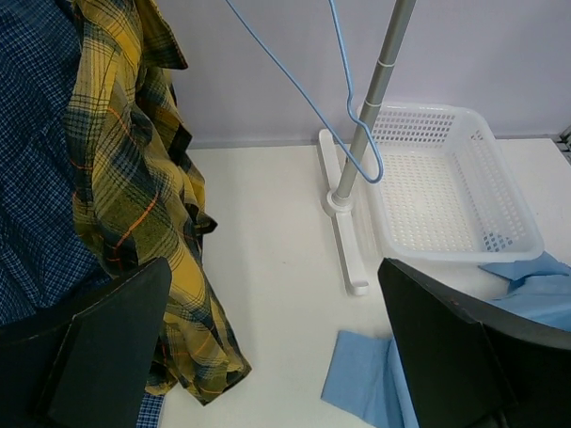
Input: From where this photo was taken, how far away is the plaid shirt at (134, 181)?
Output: 23.6 centimetres
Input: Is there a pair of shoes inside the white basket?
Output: No, there is not.
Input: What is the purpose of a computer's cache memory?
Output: Cache memory stores frequently used data close to the processor so that it can be accessed more quickly.
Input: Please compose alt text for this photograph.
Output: A gripper faces a white surface with a plaid garment on the left, a light-blue hanger on a metal stand, and a white basket on the right.
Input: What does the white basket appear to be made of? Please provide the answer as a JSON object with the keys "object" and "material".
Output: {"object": "white basket", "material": "plastic"}
